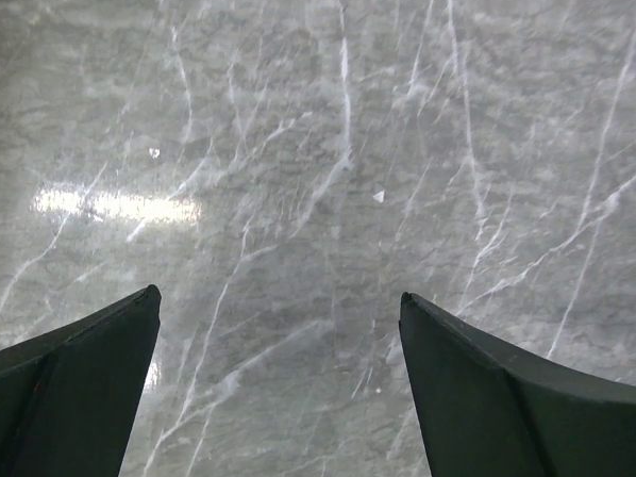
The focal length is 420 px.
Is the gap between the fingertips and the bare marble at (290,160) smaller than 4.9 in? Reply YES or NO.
NO
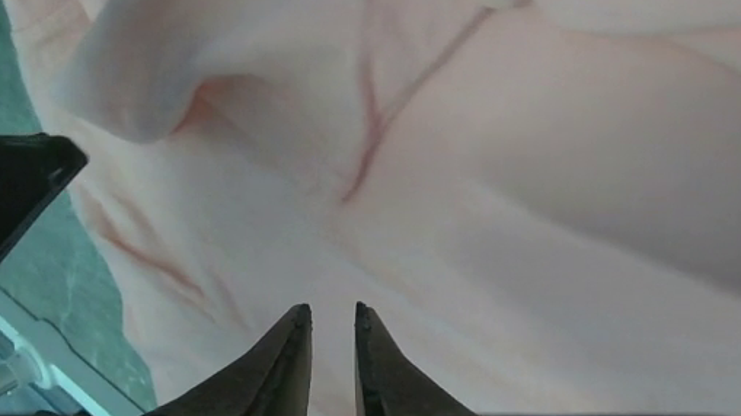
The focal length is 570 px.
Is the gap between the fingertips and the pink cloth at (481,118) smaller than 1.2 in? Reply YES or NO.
NO
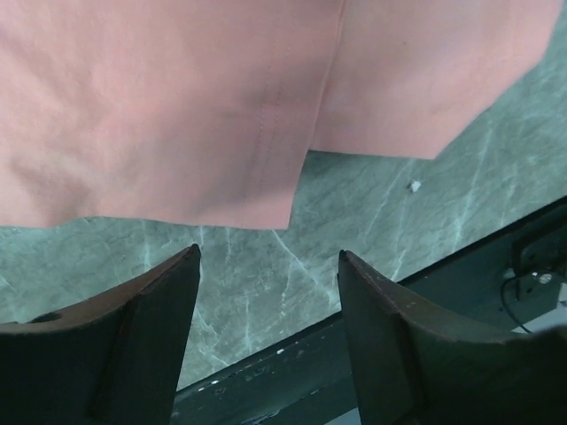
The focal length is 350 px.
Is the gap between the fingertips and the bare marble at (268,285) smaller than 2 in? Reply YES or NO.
NO
